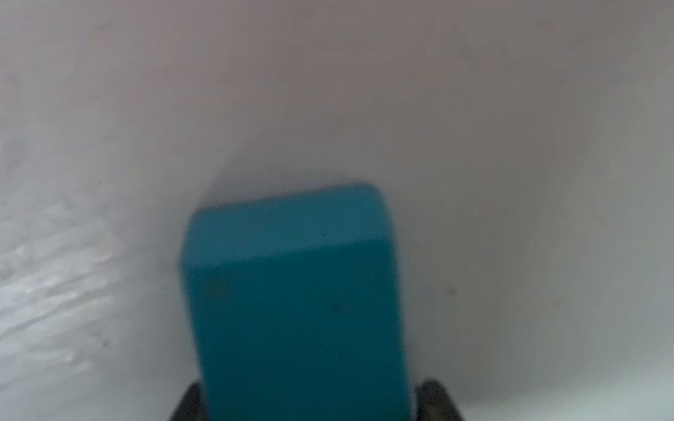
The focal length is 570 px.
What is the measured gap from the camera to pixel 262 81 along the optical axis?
8.2 cm

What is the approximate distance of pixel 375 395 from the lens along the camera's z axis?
88 mm

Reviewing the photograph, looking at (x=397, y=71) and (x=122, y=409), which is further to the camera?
(x=122, y=409)

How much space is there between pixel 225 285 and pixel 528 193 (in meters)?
0.05

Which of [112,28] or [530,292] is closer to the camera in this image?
[112,28]

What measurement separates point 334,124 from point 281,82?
0.01 m

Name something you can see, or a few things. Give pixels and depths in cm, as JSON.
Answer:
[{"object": "blue block", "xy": [300, 332], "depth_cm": 8.3}]

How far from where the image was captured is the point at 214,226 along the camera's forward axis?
0.09 m

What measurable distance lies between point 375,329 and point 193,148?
0.04m

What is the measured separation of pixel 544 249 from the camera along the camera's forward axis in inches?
4.00

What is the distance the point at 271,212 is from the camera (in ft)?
0.28

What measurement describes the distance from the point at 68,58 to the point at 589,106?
0.08m

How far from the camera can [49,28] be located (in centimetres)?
7.4

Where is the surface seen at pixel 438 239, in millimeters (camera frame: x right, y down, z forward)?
(16, 4, 98)

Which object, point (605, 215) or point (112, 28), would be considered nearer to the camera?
point (112, 28)

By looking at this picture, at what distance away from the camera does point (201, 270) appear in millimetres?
78

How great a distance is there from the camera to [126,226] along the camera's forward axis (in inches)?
3.55

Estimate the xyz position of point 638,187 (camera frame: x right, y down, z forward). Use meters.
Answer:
(0.050, -0.005, 0.099)
